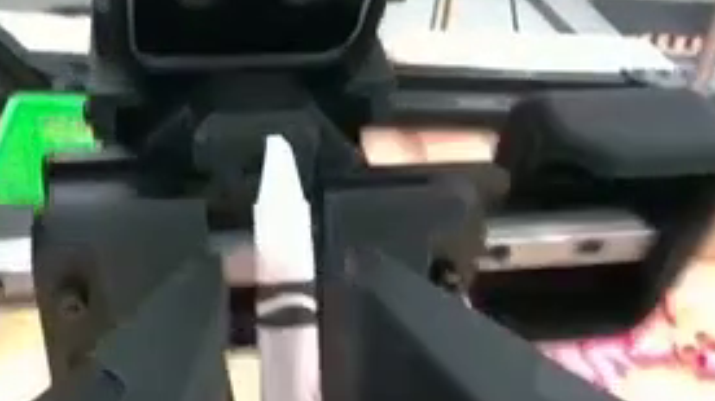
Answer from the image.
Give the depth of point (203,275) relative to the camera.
95 mm.

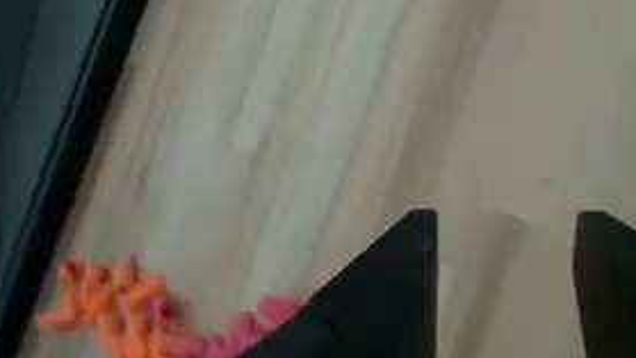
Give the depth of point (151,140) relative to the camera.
455 mm.

